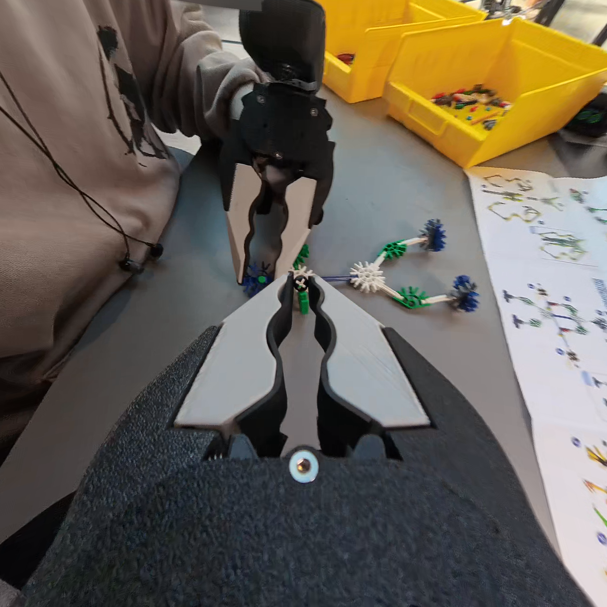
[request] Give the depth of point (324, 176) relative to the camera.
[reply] 21.8 cm
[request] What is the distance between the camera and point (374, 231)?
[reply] 31.7 cm
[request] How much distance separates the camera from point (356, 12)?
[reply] 52.6 cm
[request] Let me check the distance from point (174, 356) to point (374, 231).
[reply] 26.1 cm
